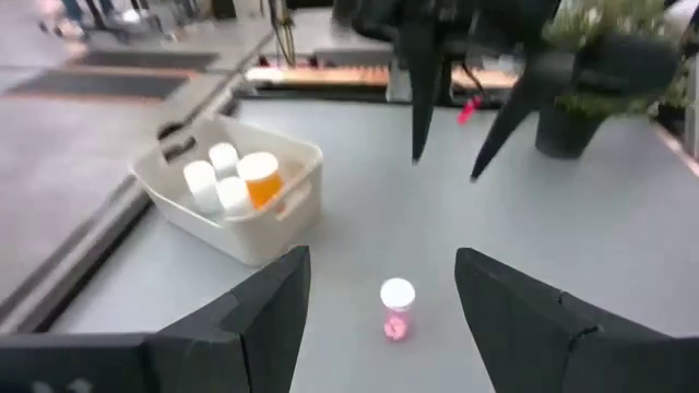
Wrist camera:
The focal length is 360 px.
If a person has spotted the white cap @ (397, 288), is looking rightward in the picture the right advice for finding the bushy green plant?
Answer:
yes
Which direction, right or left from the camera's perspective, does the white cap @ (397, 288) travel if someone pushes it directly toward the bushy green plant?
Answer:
right
